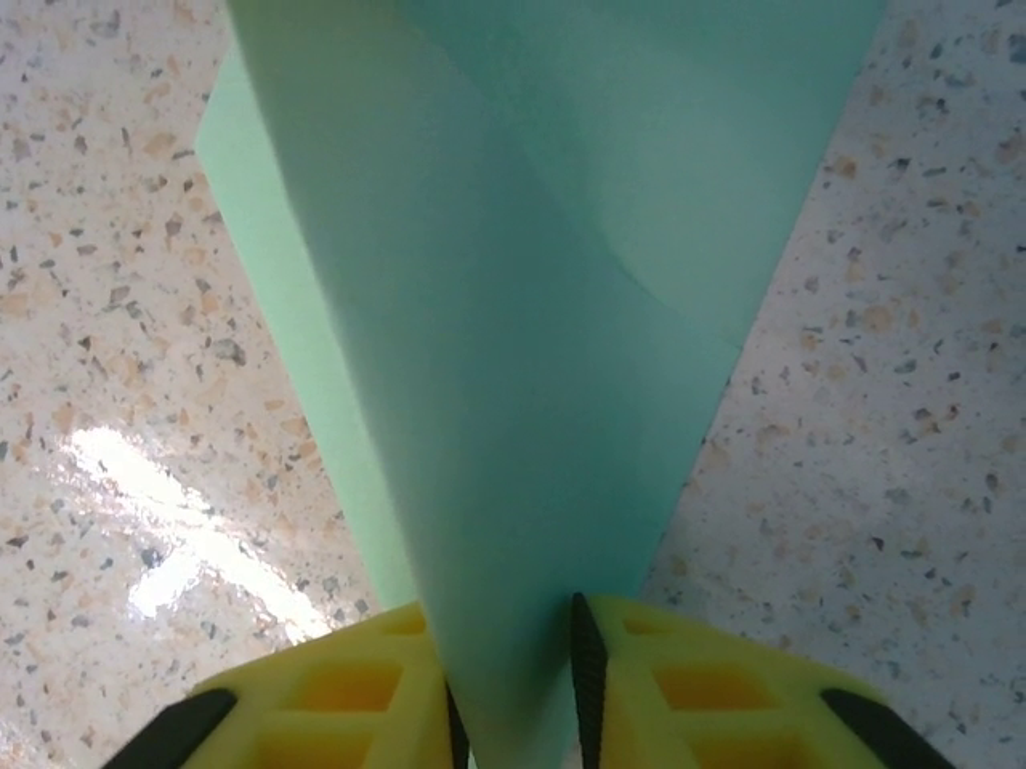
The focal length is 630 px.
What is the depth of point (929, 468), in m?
0.100
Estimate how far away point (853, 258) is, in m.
0.099
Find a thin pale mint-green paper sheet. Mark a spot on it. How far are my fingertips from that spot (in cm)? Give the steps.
Where the fingertips would meet: pixel (524, 623), depth ≈ 9.3 cm
Thin pale mint-green paper sheet: pixel (504, 303), depth ≈ 9.9 cm
Ahead = object depth - fingertip depth = 9.9 - 9.3 = 0.6 cm
Right of the fingertips ≈ -0.3 cm
Down from the fingertips ≈ -4.8 cm
Distance = sqrt(ahead^2 + right^2 + down^2) = sqrt(0.6^2 + (-0.3)^2 + (-4.8)^2) = 4.8 cm
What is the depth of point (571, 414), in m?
0.098
